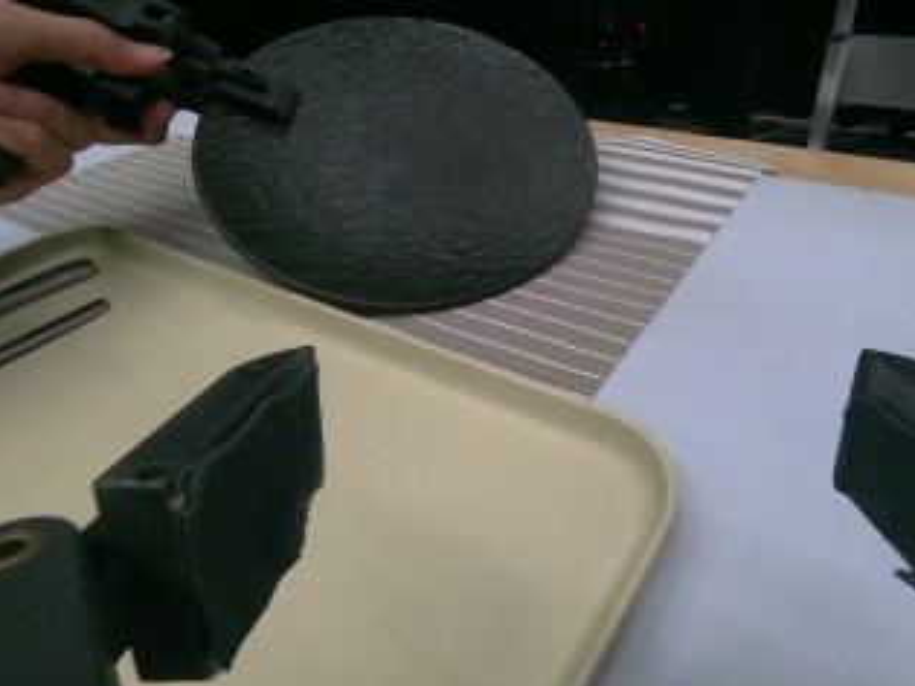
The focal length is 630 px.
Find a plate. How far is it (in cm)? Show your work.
Position in the image: (396, 155)
Endpoints: (193, 165), (596, 165)
Span in pixels = 596 - 193 = 403 px
Actual span ≈ 21.1 cm
Depth = focal length · actual span / span in pixels = 630 · 21.1 / 403 = 33.0 cm
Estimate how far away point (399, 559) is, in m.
0.188
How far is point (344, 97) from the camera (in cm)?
35.6
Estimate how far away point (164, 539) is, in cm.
6.0
